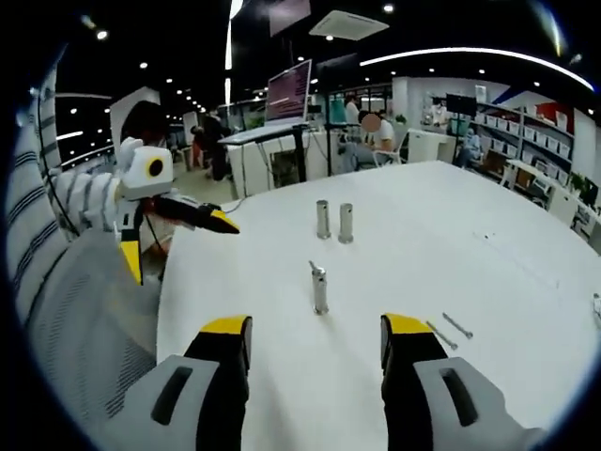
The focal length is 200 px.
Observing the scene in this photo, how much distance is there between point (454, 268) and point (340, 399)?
9.67 inches

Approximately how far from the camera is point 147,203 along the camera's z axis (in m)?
0.22

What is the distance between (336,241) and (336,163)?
2014 millimetres

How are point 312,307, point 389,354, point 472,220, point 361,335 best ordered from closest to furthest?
point 389,354
point 361,335
point 312,307
point 472,220

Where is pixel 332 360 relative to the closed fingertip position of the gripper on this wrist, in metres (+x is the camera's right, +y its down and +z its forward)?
(0.018, 0.066, 0.039)

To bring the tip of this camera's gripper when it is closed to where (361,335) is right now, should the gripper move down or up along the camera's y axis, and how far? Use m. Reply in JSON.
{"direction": "down", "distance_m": 0.051}

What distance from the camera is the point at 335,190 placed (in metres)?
0.53

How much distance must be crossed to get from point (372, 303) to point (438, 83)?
6038 millimetres

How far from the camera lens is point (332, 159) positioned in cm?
213.9

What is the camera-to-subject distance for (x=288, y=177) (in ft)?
8.19

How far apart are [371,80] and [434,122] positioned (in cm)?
237.1

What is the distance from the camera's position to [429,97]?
3746 millimetres

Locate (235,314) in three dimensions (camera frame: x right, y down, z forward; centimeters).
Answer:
(-9.2, 10.5, 21.8)

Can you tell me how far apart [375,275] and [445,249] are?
14.9cm

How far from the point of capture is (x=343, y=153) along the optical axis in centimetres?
211.4

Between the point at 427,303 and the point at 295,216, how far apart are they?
0.30 metres

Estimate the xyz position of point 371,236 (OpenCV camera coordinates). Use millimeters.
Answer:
(107, 12, 337)

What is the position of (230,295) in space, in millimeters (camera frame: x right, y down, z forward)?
(-108, 89, 245)

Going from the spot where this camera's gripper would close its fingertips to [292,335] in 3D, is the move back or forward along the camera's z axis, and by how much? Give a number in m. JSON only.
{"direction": "forward", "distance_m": 0.067}

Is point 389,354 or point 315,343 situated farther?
point 315,343

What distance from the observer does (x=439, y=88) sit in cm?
339.6

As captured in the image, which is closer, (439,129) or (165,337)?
(165,337)

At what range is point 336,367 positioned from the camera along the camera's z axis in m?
0.16

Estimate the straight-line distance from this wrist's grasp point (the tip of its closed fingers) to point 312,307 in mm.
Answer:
103

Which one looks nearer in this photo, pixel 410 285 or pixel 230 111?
pixel 410 285

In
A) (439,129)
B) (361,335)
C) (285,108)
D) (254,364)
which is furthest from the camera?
(439,129)

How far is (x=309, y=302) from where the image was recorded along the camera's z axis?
23.1 centimetres
